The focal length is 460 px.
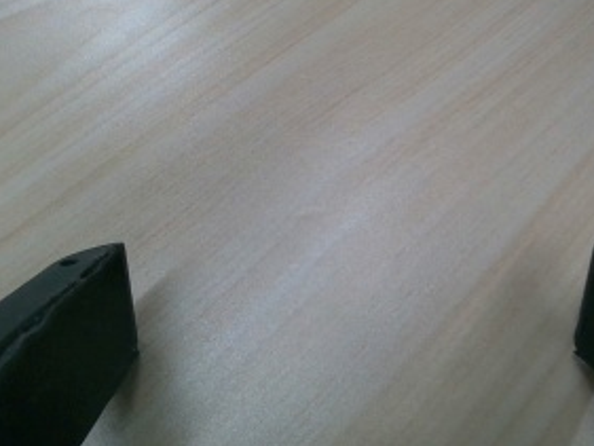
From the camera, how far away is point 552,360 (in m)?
0.101

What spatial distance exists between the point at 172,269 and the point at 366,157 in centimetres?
6.0

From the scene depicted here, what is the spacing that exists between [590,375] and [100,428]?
0.108 metres

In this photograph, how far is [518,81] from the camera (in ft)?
0.457

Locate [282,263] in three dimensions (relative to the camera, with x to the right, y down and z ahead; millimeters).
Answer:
(-4, 10, 114)

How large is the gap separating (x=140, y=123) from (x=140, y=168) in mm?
15

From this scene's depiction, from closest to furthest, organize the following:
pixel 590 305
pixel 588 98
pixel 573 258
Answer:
pixel 590 305
pixel 573 258
pixel 588 98

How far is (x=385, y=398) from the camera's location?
9.9cm

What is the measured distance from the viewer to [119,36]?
14.8 centimetres

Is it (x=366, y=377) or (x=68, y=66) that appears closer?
(x=366, y=377)

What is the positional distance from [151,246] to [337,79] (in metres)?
0.073

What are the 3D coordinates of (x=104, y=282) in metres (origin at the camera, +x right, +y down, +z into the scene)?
(-0.033, 0.010, 0.080)

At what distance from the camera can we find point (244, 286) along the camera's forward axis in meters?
0.111

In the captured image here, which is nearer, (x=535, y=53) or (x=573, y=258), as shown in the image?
(x=573, y=258)

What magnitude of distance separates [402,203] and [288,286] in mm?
38

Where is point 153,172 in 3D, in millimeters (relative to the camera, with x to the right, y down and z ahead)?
(-39, -14, 126)

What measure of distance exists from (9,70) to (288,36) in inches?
3.40

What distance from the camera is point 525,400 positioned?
9.7 cm

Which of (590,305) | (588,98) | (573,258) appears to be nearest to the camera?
(590,305)

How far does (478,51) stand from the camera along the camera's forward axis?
145mm

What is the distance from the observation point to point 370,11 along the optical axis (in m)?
0.152

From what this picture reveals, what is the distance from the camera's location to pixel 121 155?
0.421 ft

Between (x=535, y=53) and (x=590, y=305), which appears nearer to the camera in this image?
(x=590, y=305)
